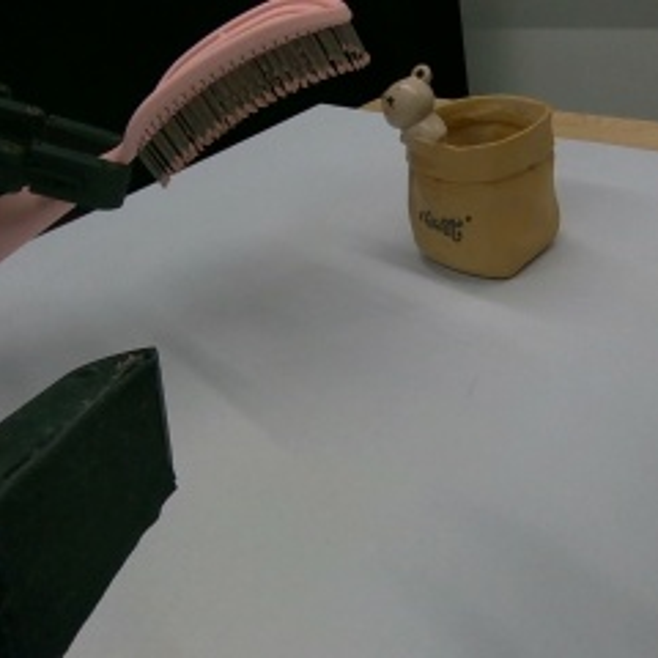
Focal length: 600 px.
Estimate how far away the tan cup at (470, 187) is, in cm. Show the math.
Actual size ≈ 7.5 cm
Edges: (409, 187), (552, 187)
Size in the image = 552 - 409 = 143 px
Depth = focal length · actual size / size in the image = 600 · 7.5 / 143 = 31.5 cm
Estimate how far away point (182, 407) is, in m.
0.296
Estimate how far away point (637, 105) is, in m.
1.453
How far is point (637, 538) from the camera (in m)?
0.193
